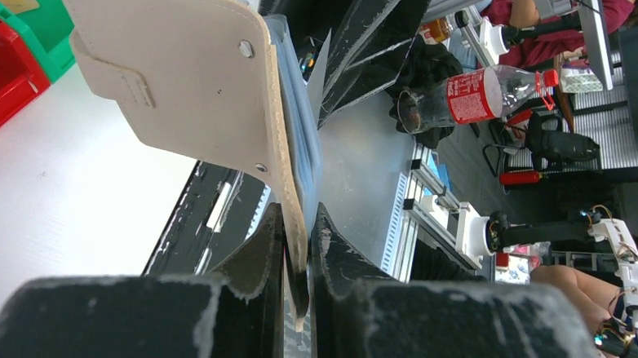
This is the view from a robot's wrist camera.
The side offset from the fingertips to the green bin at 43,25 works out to twenty-seven centimetres to the left.
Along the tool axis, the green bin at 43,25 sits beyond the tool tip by twenty-seven centimetres.
